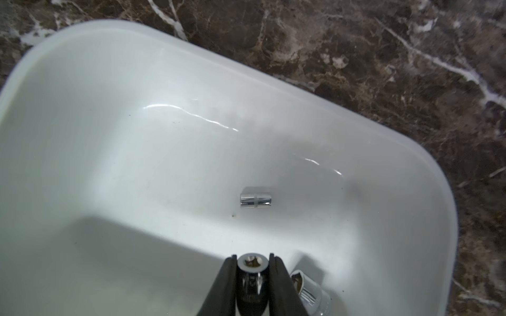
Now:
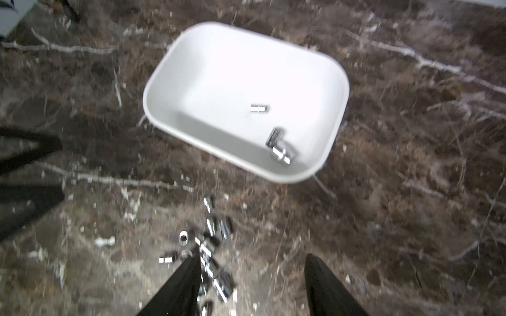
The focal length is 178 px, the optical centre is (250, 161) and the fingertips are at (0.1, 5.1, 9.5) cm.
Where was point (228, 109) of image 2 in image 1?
[195, 202]
